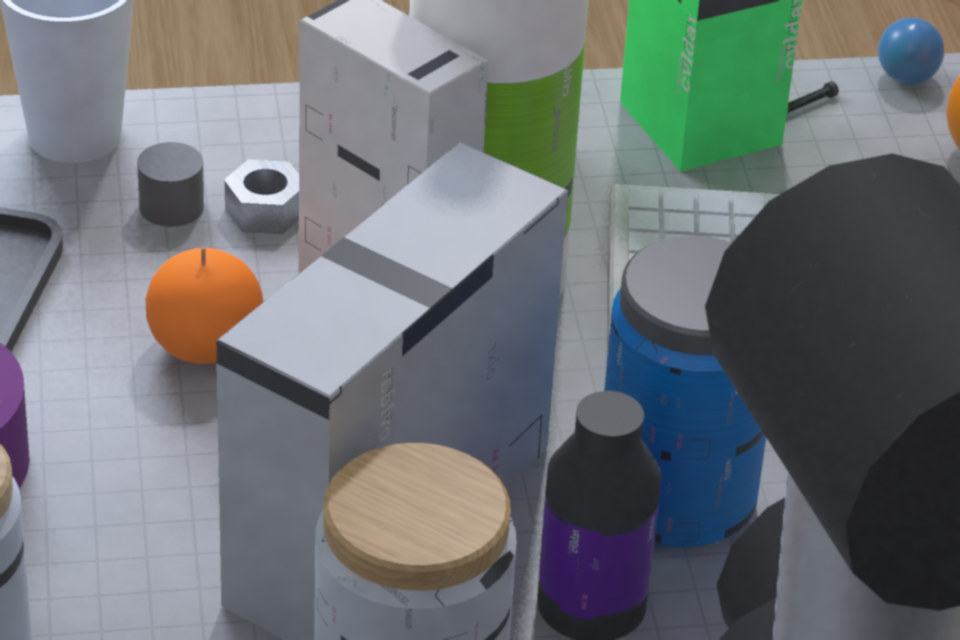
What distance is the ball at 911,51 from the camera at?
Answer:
1.67 metres
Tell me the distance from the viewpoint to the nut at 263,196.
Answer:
1.55 metres
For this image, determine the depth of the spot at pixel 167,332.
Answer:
1.44 metres
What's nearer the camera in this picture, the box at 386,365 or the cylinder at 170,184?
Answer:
The box
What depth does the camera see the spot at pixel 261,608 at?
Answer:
1.32 metres
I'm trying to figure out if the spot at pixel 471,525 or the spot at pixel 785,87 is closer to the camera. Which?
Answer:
The spot at pixel 471,525
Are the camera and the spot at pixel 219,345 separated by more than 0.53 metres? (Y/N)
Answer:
Y
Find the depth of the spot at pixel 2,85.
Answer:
3.05 metres
